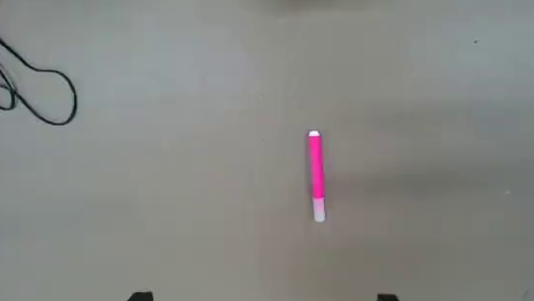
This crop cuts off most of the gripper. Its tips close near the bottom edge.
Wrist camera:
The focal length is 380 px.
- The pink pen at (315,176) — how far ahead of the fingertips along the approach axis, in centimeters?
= 39.5
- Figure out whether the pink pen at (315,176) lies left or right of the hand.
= right
